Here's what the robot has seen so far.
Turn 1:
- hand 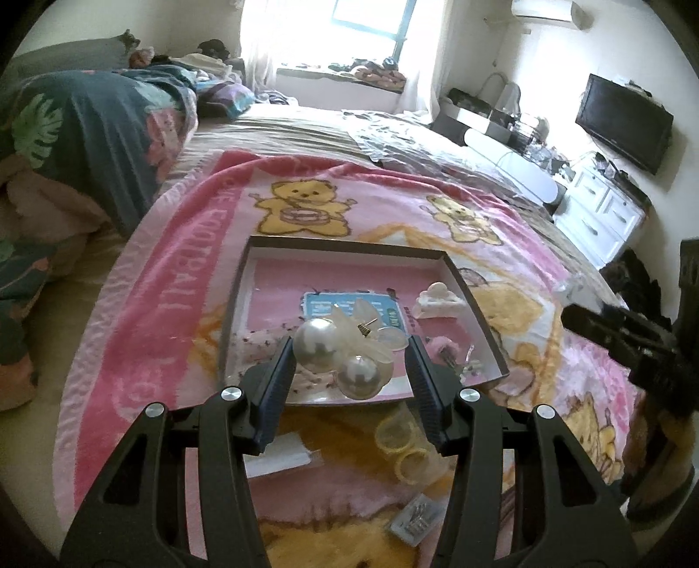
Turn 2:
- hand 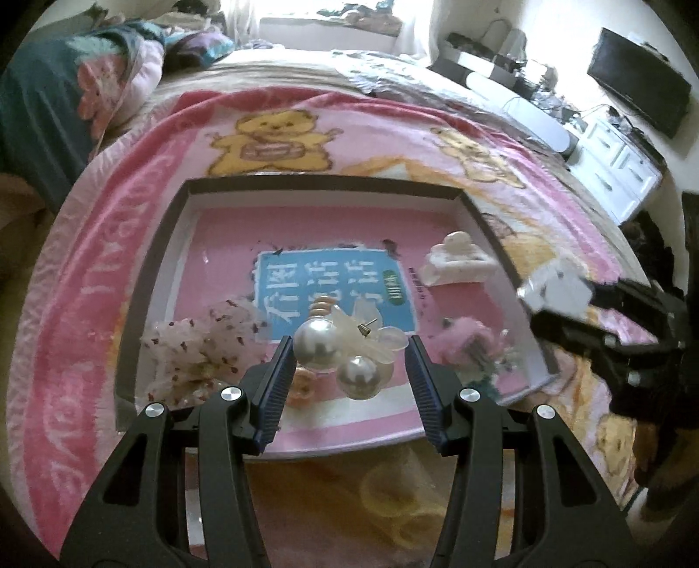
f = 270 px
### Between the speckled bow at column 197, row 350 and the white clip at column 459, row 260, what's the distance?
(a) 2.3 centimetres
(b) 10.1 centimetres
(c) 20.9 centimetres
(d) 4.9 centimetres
(c) 20.9 centimetres

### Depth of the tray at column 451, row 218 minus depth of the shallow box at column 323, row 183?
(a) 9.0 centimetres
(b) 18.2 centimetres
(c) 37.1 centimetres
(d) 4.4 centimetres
(d) 4.4 centimetres

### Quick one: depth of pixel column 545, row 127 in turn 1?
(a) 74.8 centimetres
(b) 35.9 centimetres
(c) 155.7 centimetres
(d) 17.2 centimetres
(c) 155.7 centimetres

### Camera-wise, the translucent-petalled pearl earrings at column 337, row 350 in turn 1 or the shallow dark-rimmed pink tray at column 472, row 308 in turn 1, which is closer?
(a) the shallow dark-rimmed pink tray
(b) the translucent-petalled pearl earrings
(b) the translucent-petalled pearl earrings

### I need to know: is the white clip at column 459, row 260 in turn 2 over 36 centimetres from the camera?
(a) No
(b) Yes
(a) No

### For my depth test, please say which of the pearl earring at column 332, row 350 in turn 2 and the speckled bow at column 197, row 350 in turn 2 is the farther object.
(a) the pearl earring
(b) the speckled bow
(b) the speckled bow

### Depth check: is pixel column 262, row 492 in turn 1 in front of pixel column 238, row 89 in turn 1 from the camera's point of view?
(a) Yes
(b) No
(a) Yes

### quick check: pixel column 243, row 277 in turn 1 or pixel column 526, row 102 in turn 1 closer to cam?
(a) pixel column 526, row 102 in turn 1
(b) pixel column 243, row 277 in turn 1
(b) pixel column 243, row 277 in turn 1

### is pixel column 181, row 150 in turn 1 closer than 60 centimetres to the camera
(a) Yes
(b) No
(a) Yes

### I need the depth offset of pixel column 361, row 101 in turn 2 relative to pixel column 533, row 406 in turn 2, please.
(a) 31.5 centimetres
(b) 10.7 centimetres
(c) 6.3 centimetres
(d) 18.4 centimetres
(a) 31.5 centimetres

